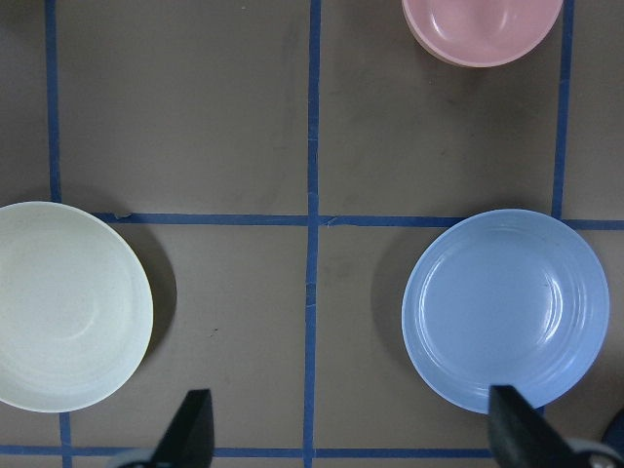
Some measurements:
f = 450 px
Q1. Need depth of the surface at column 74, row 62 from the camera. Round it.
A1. 17 in.

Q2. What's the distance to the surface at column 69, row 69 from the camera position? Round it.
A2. 17 in.

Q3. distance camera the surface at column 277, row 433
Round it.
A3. 18 in.

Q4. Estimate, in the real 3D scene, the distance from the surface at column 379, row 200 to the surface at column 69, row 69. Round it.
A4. 13 in.

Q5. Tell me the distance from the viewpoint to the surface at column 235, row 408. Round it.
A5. 18 in.

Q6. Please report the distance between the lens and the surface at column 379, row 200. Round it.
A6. 17 in.

